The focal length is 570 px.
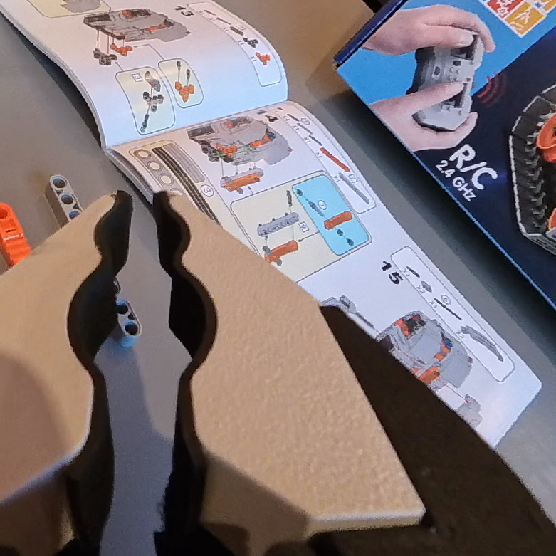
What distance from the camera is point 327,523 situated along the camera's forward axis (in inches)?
2.69

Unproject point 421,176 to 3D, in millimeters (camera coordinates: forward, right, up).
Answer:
(347, 74, 58)

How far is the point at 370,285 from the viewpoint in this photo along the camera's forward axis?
0.886 feet

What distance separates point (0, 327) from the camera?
8.4 cm

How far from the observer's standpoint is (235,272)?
10.4cm

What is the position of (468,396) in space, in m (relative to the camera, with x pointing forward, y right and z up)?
(0.265, 0.073, -0.048)

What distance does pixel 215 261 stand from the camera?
0.348 ft

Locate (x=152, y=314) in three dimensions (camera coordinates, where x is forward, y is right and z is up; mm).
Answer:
(205, -48, -13)

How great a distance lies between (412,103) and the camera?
307mm

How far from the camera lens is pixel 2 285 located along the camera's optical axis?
93 mm

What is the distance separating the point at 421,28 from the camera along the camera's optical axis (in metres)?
0.302

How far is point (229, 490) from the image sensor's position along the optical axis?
0.230 feet
